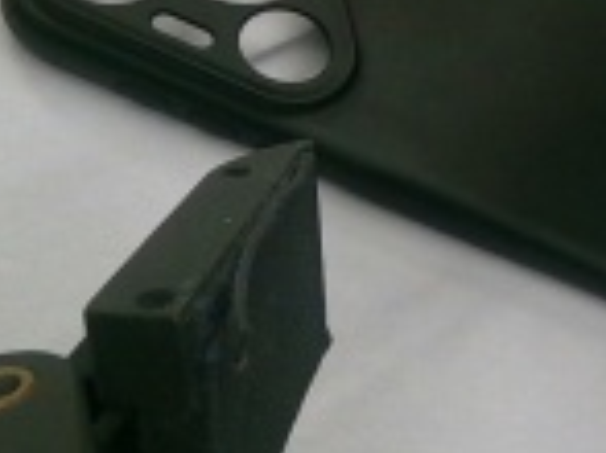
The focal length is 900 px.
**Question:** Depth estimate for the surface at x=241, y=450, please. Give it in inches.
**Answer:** about 3.2in

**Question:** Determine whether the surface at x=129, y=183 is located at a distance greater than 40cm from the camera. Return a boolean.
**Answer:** false

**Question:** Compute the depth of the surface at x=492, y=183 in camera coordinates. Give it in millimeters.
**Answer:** about 173mm

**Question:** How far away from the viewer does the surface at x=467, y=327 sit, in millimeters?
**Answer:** about 169mm

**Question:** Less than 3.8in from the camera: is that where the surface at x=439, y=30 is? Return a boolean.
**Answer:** false

